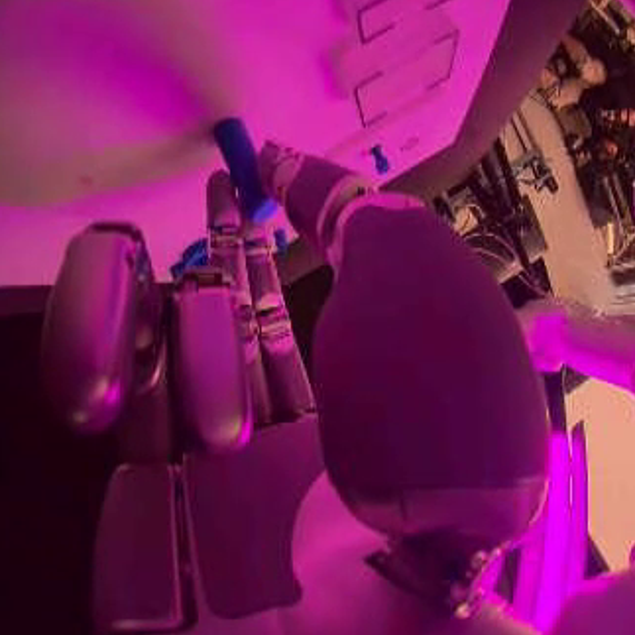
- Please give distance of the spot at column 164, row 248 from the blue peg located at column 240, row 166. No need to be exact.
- About 0.14 metres.
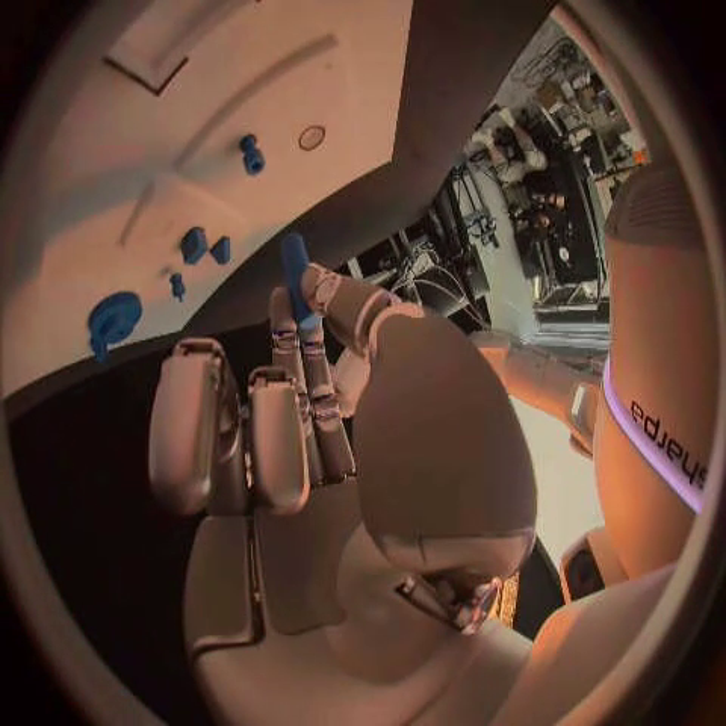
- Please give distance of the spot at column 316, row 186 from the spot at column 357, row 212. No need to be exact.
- About 0.14 metres.
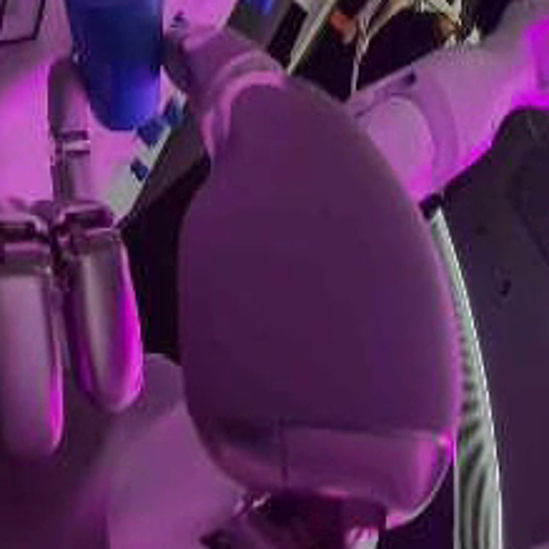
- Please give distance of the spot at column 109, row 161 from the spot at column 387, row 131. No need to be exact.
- About 0.27 metres.
